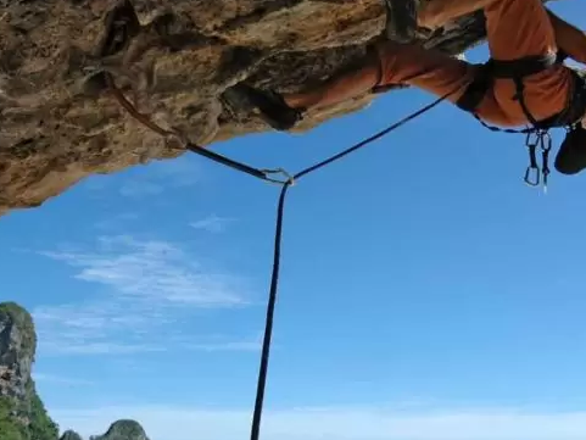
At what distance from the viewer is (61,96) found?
411 cm

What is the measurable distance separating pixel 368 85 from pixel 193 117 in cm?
100

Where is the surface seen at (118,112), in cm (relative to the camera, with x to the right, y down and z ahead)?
(-88, -55, 429)

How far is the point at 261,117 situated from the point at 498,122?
1300 millimetres

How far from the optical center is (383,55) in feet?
12.2

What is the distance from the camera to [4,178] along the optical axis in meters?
4.82

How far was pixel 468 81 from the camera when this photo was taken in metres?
3.65

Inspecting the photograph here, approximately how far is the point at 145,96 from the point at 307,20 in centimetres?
95

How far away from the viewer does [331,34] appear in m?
3.65

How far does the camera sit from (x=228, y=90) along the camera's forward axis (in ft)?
13.4

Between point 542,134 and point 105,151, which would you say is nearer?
point 542,134

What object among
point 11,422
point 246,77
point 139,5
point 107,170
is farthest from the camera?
point 11,422

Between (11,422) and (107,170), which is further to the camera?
(11,422)

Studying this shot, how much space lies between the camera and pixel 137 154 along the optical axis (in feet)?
15.7

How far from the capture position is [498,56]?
3483 millimetres

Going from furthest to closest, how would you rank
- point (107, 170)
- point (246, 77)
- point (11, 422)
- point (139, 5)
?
point (11, 422), point (107, 170), point (246, 77), point (139, 5)

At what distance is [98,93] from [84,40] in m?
0.47

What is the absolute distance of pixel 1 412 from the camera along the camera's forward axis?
6839 cm

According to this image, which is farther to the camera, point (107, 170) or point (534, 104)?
point (107, 170)

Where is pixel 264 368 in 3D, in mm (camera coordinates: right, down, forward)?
(-114, 636, 3435)

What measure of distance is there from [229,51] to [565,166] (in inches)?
66.6

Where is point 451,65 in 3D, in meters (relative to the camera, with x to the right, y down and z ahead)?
(0.73, -0.71, 3.67)

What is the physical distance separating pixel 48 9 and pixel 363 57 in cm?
137
